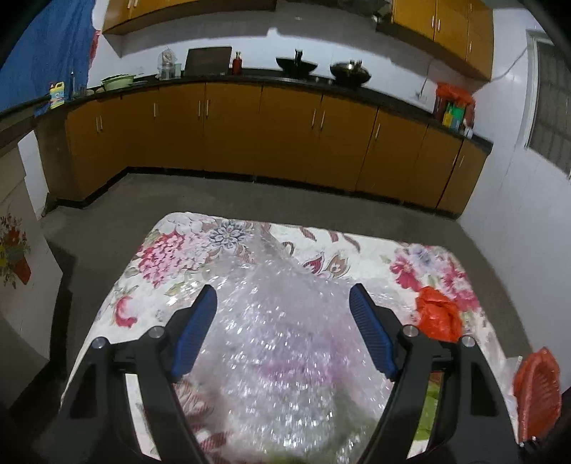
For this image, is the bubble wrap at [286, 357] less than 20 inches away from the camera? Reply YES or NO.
YES
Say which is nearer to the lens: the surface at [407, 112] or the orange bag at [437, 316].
the orange bag at [437, 316]
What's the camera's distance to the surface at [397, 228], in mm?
1368 millimeters
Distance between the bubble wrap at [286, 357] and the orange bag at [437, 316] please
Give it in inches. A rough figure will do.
7 inches
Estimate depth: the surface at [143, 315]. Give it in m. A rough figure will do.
0.19 meters
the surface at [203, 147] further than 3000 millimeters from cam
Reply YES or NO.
NO
